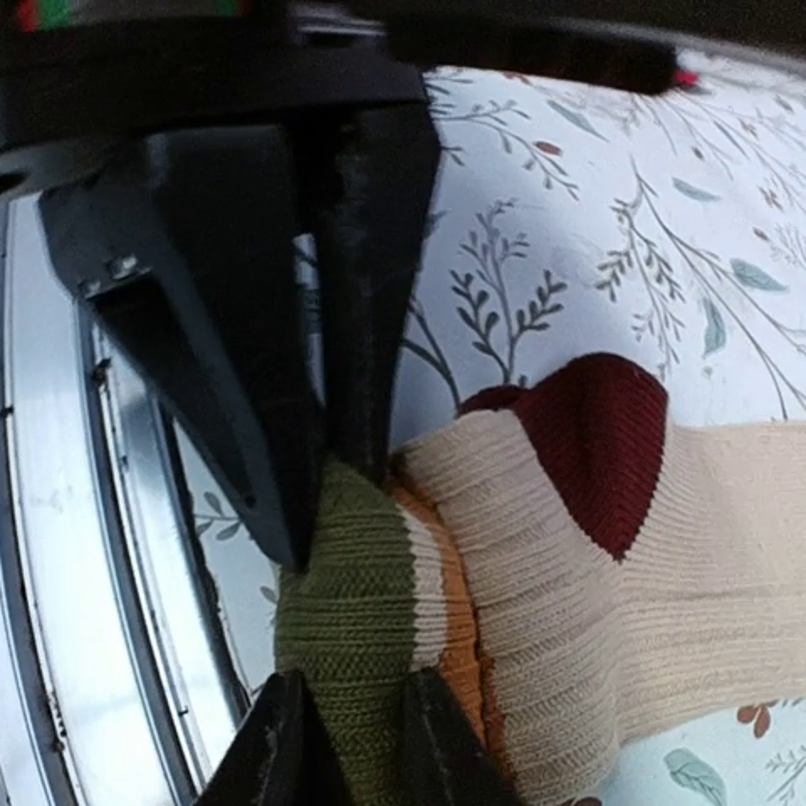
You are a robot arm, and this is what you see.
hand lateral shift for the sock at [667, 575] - right 7.5 centimeters
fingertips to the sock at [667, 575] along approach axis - 2.6 centimeters
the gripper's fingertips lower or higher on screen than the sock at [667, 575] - lower
